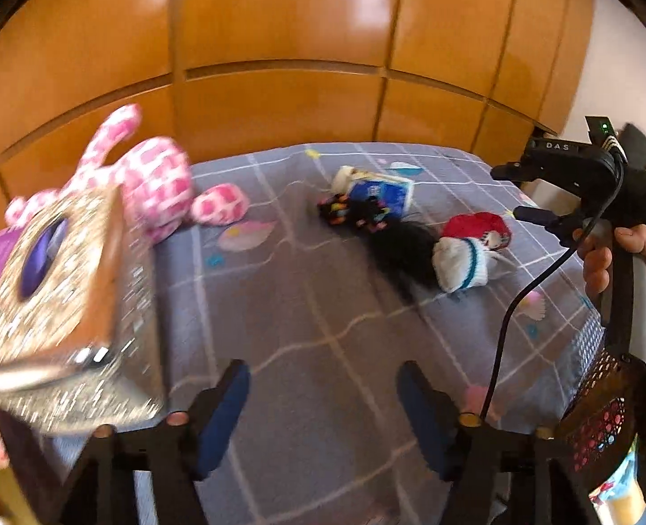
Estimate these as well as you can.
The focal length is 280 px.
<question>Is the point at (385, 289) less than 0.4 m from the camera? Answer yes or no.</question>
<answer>yes</answer>
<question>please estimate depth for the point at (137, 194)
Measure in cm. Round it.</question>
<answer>Roughly 20 cm.</answer>
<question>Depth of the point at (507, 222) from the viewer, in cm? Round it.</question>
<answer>Roughly 39 cm from the viewpoint.</answer>
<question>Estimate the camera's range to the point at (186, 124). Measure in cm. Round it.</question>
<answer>Looks like 38 cm.</answer>
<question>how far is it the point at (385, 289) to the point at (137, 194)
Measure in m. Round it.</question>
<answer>Just about 0.24 m.</answer>
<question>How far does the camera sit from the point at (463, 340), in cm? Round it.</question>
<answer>Close to 22 cm.</answer>
